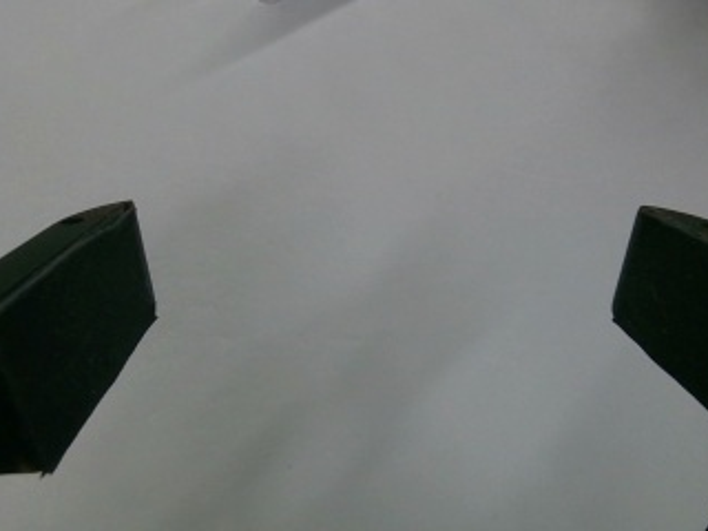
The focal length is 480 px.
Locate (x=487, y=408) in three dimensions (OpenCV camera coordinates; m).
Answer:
(0.046, 0.049, 0.164)

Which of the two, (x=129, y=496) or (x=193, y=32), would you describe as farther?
(x=193, y=32)

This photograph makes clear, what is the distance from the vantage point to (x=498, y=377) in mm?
170

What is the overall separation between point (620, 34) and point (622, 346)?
0.185 m

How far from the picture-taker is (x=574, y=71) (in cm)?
24.5

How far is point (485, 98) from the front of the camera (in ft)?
0.763

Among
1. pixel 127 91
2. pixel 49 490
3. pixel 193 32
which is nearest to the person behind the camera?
pixel 49 490

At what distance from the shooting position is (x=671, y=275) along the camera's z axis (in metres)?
0.078

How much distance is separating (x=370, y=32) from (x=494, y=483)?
21.9 centimetres

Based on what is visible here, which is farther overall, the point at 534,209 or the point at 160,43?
the point at 160,43

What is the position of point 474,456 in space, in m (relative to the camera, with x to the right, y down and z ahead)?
(0.039, 0.063, 0.157)

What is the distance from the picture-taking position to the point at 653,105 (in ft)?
0.780

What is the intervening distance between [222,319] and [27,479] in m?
0.074

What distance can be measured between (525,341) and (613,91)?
14.9cm

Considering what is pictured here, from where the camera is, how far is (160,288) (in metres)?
0.176

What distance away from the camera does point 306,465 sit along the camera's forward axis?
5.97 inches

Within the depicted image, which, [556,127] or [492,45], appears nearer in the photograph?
[556,127]

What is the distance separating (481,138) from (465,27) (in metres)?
0.077

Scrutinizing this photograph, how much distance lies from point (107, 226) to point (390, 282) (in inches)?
4.79

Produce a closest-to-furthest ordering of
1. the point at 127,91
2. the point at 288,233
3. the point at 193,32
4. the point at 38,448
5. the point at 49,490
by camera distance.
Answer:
the point at 38,448 → the point at 49,490 → the point at 288,233 → the point at 127,91 → the point at 193,32

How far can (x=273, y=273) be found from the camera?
0.598 ft

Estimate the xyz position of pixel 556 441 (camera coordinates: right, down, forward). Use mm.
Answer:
(68, 59, 161)

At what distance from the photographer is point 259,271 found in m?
0.182
